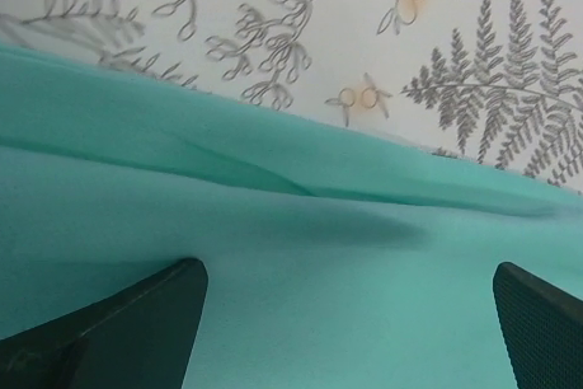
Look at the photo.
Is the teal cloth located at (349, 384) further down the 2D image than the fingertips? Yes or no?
yes
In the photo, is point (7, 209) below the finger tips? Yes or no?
no
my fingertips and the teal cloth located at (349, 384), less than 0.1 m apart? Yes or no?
yes
